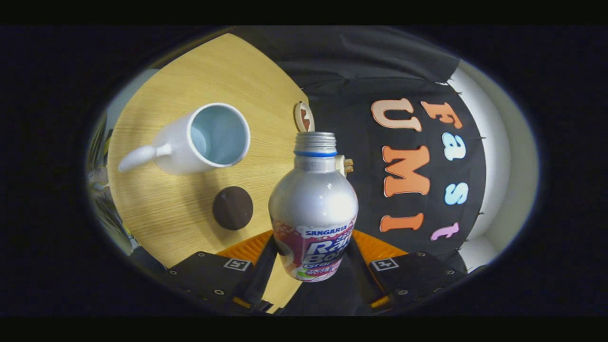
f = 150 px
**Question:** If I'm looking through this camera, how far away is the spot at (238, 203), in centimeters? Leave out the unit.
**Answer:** 27.1

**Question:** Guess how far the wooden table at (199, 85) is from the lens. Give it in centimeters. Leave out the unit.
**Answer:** 16.7

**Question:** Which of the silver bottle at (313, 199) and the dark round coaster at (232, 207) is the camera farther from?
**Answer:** dark round coaster

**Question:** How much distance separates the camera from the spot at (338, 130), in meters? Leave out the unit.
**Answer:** 0.855

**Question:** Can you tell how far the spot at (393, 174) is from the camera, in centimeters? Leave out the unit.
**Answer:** 74.7

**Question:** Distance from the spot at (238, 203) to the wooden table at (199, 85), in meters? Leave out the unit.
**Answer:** 0.270

